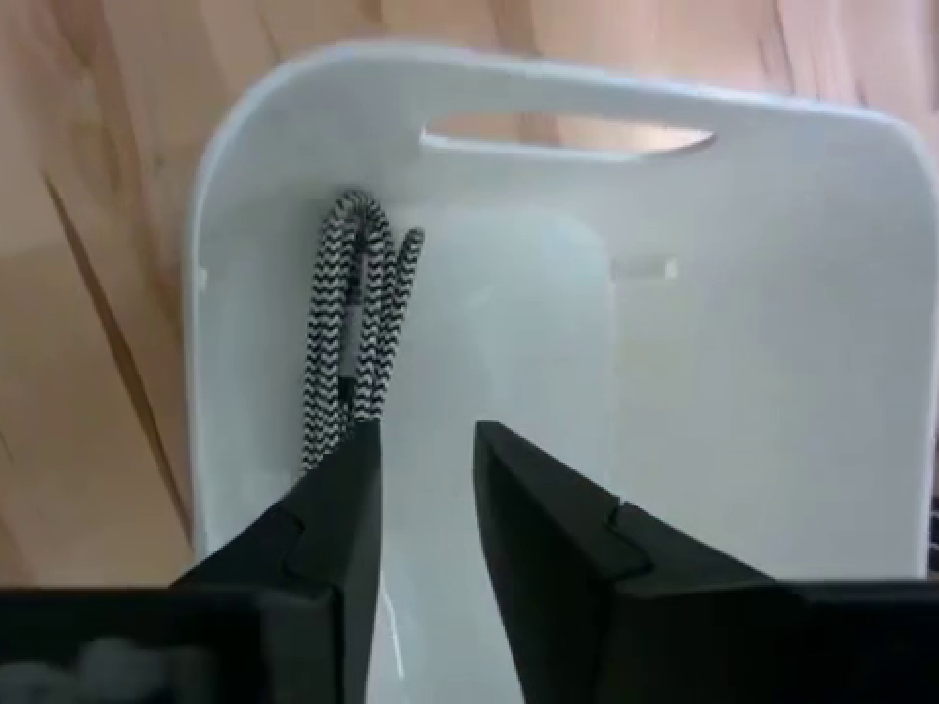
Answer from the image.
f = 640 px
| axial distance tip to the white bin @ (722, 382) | 5.0 cm |
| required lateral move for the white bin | right |
